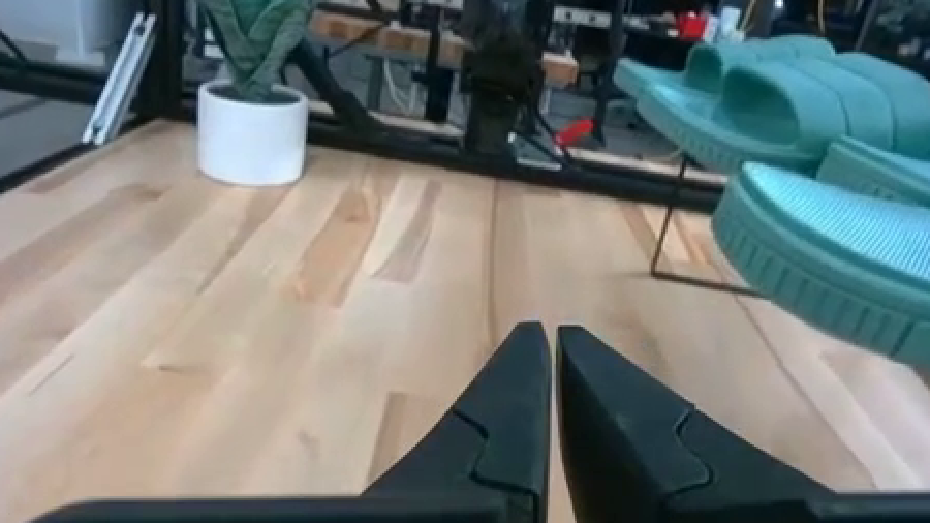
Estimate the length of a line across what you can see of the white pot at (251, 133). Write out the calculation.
Physical size ≈ 9.0 cm
Opposite edges: (199, 130), (304, 140)
Size in the image = √((304 − 199)² + (140 − 130)²) = 105 px
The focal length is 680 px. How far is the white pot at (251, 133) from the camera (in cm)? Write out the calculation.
Depth = focal length × physical size ÷ size in the image = 680 × 9.0 ÷ 105 = 58.3 cm
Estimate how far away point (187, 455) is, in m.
0.304
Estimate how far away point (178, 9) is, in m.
0.694
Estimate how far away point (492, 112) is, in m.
0.738
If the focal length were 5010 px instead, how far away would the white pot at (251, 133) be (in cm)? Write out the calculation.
Depth = focal length × physical size ÷ size in the image = 5010 × 9.0 ÷ 105 = 429.4 cm
